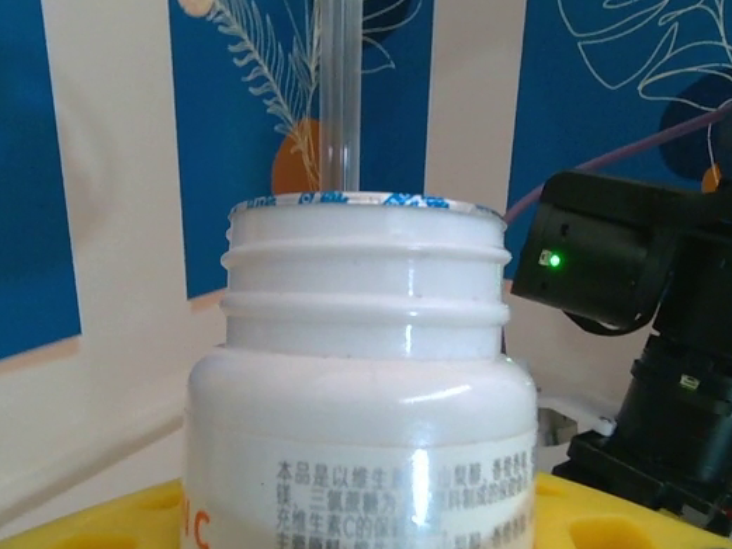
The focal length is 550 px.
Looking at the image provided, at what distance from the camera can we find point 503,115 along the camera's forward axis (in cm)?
67.0

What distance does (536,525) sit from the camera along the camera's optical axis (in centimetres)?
6.7

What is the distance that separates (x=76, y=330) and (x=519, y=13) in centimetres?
57.6

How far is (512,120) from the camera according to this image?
0.667 meters

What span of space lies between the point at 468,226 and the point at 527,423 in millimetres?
23

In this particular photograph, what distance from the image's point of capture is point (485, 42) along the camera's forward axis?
2.180 ft

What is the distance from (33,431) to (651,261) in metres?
0.472

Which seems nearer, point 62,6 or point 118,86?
point 62,6

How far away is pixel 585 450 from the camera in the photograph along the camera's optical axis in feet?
0.851

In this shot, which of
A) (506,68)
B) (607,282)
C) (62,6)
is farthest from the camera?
(506,68)

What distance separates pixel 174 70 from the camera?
52.9 centimetres

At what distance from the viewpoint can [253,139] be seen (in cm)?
63.9

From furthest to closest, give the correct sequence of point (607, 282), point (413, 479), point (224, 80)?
point (224, 80) > point (607, 282) > point (413, 479)

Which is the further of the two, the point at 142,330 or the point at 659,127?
the point at 659,127

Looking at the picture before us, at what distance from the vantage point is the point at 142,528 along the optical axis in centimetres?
6.7

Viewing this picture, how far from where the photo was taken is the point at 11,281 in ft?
1.366

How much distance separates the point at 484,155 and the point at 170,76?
0.374 metres

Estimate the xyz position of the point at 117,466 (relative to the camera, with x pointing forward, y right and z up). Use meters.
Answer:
(0.493, -0.230, -0.178)

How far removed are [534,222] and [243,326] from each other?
0.230 m

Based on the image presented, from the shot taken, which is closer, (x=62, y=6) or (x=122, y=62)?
(x=62, y=6)

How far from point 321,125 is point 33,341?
0.461 metres

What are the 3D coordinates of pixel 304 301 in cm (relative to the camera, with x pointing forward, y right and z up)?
(5.5, -0.6, -0.3)

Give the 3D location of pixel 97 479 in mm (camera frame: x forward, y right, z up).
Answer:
(474, -240, -183)
